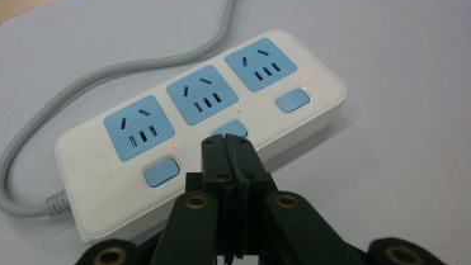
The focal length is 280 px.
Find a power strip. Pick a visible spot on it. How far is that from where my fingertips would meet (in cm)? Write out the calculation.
Where the fingertips would meet: at (225, 156), depth ≈ 11.4 cm
Power strip: at (92, 166), depth ≈ 15.2 cm
Ahead = object depth - fingertip depth = 15.2 - 11.4 = 3.8 cm
Right of the fingertips ≈ -7.0 cm
Down from the fingertips ≈ 0.8 cm
Distance = √(ahead² + right² + down²) = √(3.8² + (-7.0)² + 0.8²) = 8.0 cm
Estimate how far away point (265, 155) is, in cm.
16.0
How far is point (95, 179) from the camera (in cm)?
14.8
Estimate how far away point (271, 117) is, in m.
0.154
